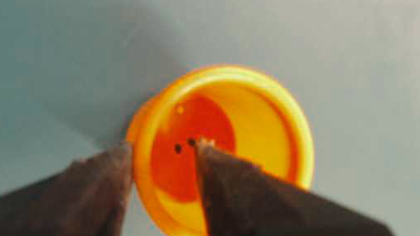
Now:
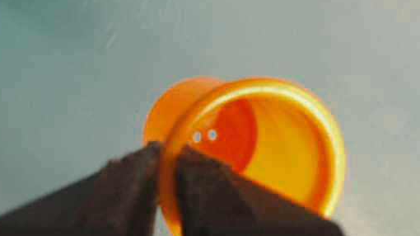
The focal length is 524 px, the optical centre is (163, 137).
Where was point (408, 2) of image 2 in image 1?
out of view
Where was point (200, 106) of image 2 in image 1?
moved
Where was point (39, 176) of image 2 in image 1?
hidden
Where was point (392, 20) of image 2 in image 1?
out of view
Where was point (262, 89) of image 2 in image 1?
moved
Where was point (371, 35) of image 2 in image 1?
out of view
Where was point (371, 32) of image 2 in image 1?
out of view
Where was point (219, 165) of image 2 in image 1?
on the gripper
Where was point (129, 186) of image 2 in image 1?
on the gripper
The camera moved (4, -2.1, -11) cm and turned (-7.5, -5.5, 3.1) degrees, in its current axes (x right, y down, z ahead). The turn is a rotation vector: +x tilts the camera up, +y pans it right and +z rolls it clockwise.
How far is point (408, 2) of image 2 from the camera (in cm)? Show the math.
In image 1: out of view, so can't triangulate
Estimated depth ≈ 34.6 cm
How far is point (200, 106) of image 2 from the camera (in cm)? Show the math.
In image 1: it moved, so can't triangulate
Estimated depth ≈ 14.3 cm
